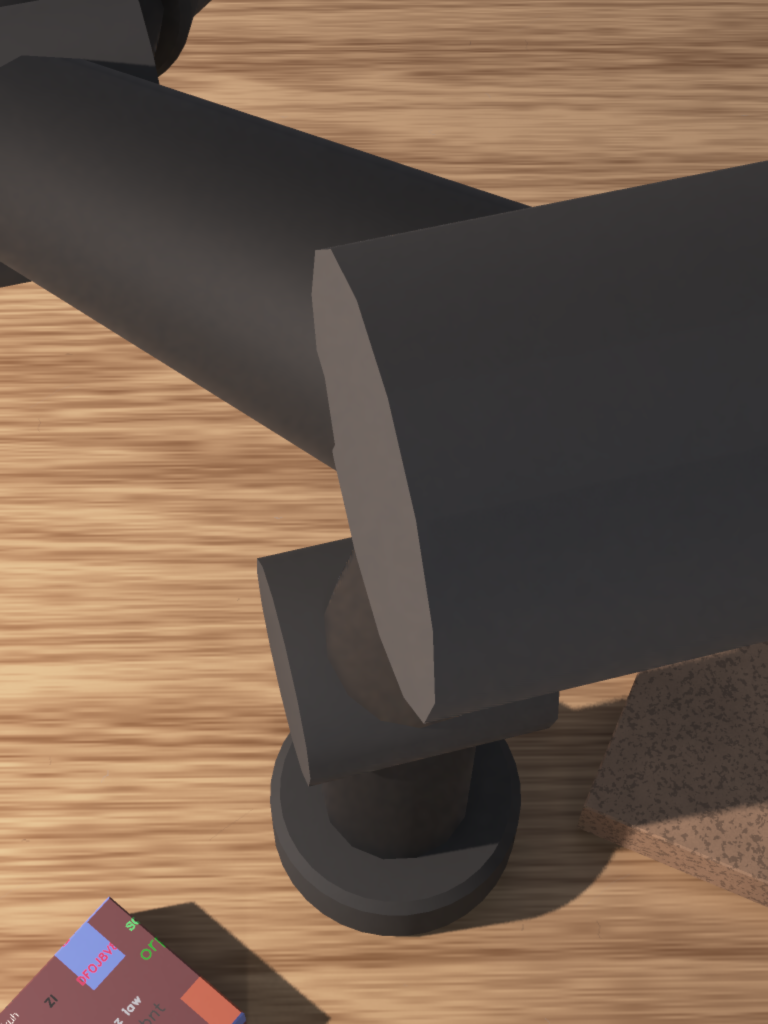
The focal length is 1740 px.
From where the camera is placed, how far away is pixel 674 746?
2.298 ft

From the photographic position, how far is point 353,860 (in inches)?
26.13

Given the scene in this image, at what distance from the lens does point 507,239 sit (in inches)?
9.91

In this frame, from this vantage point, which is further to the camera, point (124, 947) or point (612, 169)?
point (612, 169)

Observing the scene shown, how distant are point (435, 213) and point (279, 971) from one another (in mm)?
450

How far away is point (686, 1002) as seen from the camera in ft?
2.209

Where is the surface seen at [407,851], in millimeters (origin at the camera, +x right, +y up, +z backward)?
(9, -129, -658)

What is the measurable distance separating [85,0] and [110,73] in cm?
5.2

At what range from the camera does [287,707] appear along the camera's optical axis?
57.6 centimetres

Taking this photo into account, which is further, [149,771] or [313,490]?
[313,490]

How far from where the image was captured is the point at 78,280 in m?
0.387

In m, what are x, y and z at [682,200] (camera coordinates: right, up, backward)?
(0.044, 0.046, -0.257)

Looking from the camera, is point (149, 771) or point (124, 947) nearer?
point (124, 947)

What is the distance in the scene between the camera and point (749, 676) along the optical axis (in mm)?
717

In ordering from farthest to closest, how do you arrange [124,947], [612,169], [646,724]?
1. [612,169]
2. [646,724]
3. [124,947]

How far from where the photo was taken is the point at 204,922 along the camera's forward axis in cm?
68.6

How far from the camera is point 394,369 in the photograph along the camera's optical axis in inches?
9.27

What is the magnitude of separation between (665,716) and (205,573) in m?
0.209

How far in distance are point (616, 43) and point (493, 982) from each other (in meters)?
0.510

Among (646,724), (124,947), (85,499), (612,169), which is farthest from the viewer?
(612,169)

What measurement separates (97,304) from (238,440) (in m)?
0.416

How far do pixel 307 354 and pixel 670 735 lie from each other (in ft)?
1.445

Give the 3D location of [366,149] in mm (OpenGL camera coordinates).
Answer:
(-9, 186, -890)
